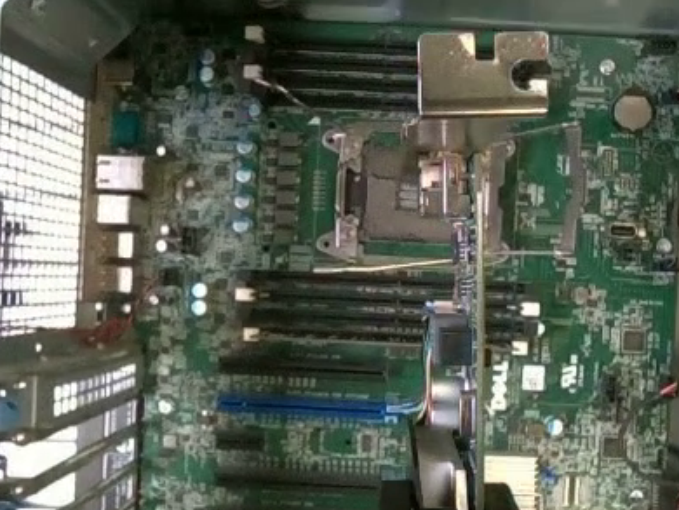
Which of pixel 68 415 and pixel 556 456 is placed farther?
pixel 556 456

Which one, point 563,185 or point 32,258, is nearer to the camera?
point 32,258

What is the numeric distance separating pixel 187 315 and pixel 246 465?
8.7 centimetres

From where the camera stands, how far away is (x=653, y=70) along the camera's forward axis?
1.165 ft

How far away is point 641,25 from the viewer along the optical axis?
0.346 m

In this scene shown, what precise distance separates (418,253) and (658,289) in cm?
12.9

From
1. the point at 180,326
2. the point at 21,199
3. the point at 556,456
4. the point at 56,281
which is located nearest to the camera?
the point at 21,199

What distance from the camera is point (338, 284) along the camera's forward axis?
36.6 cm

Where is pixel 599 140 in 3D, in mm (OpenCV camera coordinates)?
(138, -61, 357)

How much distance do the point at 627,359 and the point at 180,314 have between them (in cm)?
24.1

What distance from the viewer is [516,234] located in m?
0.359

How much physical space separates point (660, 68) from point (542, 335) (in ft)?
0.507

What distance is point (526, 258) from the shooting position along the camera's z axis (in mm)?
358

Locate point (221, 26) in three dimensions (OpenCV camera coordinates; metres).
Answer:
(-0.062, -0.122, 0.379)

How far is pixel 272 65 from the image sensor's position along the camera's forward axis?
370 mm

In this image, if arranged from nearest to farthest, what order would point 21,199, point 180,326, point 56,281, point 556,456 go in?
point 21,199 → point 56,281 → point 556,456 → point 180,326

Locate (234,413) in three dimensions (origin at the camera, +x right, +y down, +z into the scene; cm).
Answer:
(-5.6, 8.6, 37.1)

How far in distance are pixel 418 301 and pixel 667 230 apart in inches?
5.40

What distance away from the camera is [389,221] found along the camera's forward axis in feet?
1.194

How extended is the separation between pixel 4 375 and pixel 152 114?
0.167 meters

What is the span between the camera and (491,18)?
355 millimetres

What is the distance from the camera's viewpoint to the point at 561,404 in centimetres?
35.4

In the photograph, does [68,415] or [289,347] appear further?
[289,347]
